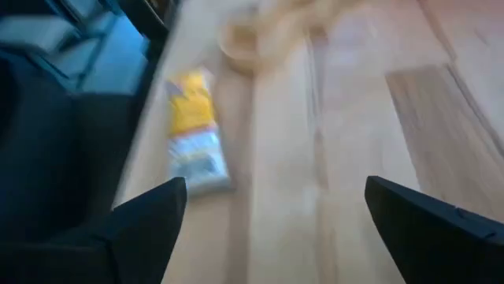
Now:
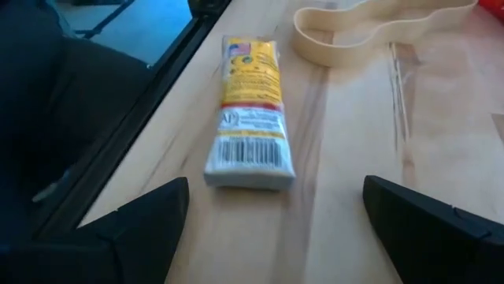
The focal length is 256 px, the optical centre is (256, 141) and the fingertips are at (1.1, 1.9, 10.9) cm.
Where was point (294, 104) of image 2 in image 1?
[231, 113]
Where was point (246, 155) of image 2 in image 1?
[192, 173]
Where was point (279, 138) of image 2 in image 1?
[213, 152]
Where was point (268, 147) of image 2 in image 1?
[205, 162]
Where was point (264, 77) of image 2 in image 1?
[197, 108]
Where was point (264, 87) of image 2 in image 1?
[197, 116]
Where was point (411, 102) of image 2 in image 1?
[321, 83]
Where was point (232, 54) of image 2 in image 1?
[173, 94]
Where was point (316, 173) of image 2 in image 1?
[252, 167]
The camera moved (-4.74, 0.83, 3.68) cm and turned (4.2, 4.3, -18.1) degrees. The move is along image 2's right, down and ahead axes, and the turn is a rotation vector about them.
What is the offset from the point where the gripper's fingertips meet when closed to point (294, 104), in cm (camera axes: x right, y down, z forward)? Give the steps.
Same point in image 1: (231, 113)
Lens distortion: small
Without the rotation = (231, 113) rotated by (-4.2, -4.3, 18.1) degrees = (219, 122)
Parallax in x = 219 − 294 = -75 px
Pixels from centre = 219 − 256 = -37 px
Depth = (focal length × move right − pixels from centre × move ahead) ÷ parallax = (256 × (-4.74) − (-37) × 3.68) ÷ (-75) = (-1213.44 − (-136.16)) ÷ (-75) = -1077.28 ÷ (-75) = 14.4 cm
Right of the camera = (x − centre x) × depth ÷ focal length = (294 − 256) × 14.4 ÷ 256 = 2.1 cm
Down from the camera = (y − centre y) × depth ÷ focal length = (104 − 141) × 14.4 ÷ 256 = -2.1 cm
Offset = (right, down, depth) − fingertips = (2.1, -2.1, 14.4) − (1.1, 1.9, 10.9) = (1.0, -4.0, 3.5) cm
Would the fingertips close on that exact spot? no
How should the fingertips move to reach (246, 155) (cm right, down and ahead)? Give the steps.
Same point in image 1: (192, 173)
Lens distortion: small
Without the rotation = (192, 173) rotated by (-4.2, -4.3, 18.1) degrees = (161, 168)
Parallax in x = 161 − 246 = -85 px
Pixels from centre = 161 − 256 = -95 px
Depth = (focal length × move right − pixels from centre × move ahead) ÷ parallax = (256 × (-4.74) − (-95) × 3.68) ÷ (-85) = (-1213.44 − (-349.6)) ÷ (-85) = -863.84 ÷ (-85) = 10.2 cm
Right of the camera = (x − centre x) × depth ÷ focal length = (246 − 256) × 10.2 ÷ 256 = -0.4 cm
Down from the camera = (y − centre y) × depth ÷ focal length = (155 − 141) × 10.2 ÷ 256 = 0.6 cm
Offset = (right, down, depth) − fingertips = (-0.4, 0.6, 10.2) − (1.1, 1.9, 10.9) = (-1.5, -1.3, -0.7) cm
Would the fingertips close on that exact spot? maybe
